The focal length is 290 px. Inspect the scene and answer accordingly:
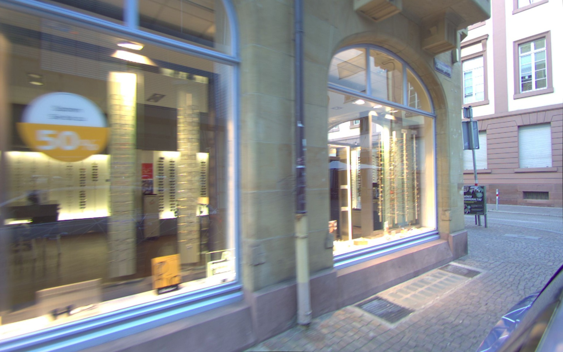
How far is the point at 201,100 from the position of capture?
287cm

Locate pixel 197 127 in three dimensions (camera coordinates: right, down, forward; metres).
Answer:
(-0.74, -0.40, 2.67)

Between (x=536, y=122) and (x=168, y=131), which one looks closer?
(x=168, y=131)

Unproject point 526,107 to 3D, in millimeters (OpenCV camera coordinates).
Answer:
(12842, -3228, 15040)

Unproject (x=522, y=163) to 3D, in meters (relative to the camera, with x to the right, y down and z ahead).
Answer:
(12.89, -0.46, 15.31)

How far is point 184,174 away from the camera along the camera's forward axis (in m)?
2.82

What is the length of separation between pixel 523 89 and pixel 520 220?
9178 mm

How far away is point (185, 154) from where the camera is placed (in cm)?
280

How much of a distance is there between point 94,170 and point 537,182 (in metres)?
19.6

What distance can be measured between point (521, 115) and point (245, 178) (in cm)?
1829

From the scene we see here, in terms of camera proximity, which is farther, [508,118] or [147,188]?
[508,118]

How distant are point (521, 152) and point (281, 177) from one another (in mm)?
17852

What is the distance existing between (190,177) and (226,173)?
0.36 metres

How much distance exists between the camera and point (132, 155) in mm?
2639

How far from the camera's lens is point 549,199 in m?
14.3

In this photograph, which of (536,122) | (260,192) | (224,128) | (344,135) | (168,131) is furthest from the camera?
(344,135)

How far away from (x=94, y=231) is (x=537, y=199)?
63.8 feet

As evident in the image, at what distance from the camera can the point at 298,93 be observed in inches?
113

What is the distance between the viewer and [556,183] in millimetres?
14143

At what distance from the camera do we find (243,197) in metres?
2.77

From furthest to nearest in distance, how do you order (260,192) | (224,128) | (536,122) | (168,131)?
1. (536,122)
2. (168,131)
3. (224,128)
4. (260,192)

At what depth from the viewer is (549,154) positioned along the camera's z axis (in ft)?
47.7

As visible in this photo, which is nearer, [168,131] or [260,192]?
[260,192]
